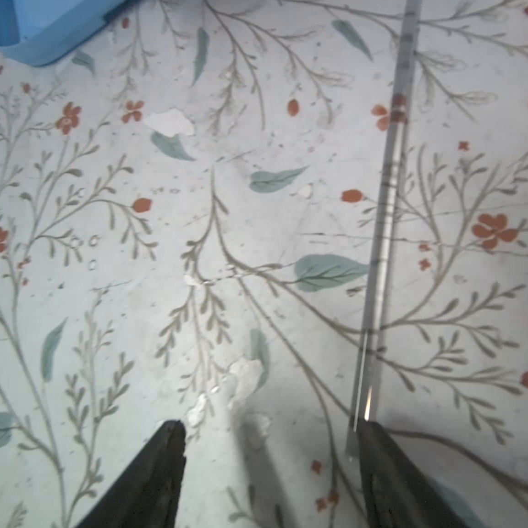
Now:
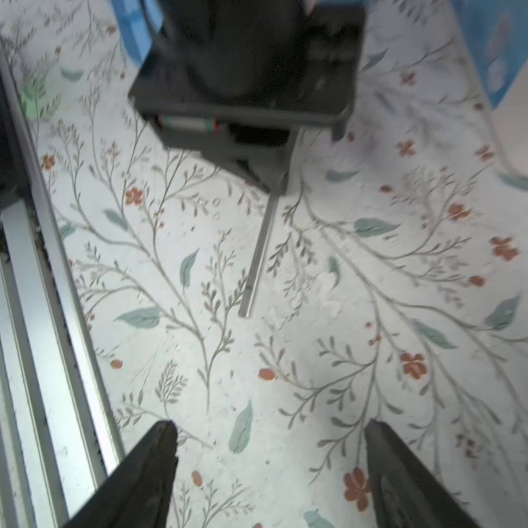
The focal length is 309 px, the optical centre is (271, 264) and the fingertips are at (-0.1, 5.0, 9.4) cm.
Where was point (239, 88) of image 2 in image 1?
out of view
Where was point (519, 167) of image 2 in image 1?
out of view
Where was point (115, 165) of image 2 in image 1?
out of view
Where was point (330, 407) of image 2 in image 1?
out of view
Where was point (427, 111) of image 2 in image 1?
[430, 37]
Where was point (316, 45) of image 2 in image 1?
out of view
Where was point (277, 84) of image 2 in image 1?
out of view
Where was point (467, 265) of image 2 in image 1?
[518, 347]
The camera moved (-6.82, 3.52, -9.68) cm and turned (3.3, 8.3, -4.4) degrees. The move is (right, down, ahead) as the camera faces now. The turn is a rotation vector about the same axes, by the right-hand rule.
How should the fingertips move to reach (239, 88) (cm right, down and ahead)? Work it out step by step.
In image 1: out of view, so can't triangulate
Depth ≈ 12.6 cm
Right of the camera ≈ -1.3 cm
Down from the camera ≈ -6.7 cm
Offset = (right, down, depth) - fingertips = (-1.3, -6.7, 12.6) - (-0.1, 5.0, 9.4) = (-1.2, -11.7, 3.2) cm
Would the fingertips close on that exact spot? no
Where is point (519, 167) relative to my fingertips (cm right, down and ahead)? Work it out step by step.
In image 1: out of view, so can't triangulate
Depth ≈ 21.8 cm
Right of the camera ≈ 17.6 cm
Down from the camera ≈ -6.4 cm
Offset = (right, down, depth) - fingertips = (17.6, -6.4, 21.8) - (-0.1, 5.0, 9.4) = (17.7, -11.4, 12.4) cm
Would the fingertips close on that exact spot? no
